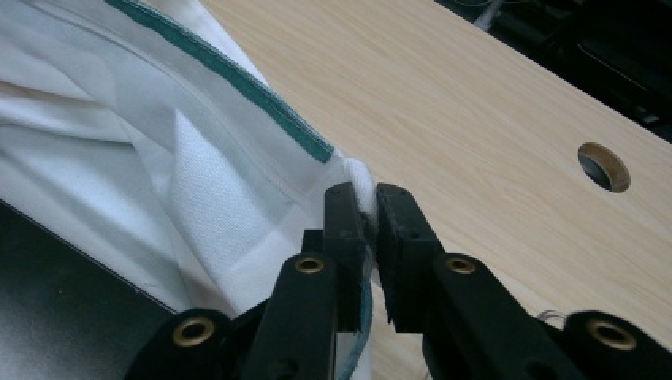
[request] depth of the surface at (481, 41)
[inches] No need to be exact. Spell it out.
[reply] thirteen inches
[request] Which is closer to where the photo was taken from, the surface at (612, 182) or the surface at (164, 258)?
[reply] the surface at (164, 258)
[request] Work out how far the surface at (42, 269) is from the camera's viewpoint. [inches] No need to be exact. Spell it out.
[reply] five inches
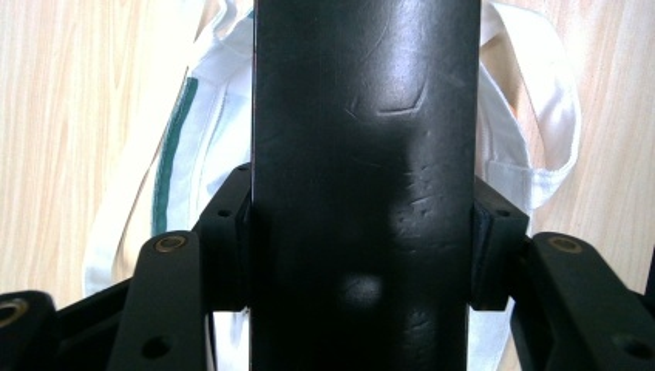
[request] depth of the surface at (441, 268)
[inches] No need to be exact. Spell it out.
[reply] three inches
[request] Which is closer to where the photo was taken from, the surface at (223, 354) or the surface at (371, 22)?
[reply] the surface at (371, 22)
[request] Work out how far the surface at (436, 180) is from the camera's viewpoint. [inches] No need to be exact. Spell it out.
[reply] three inches
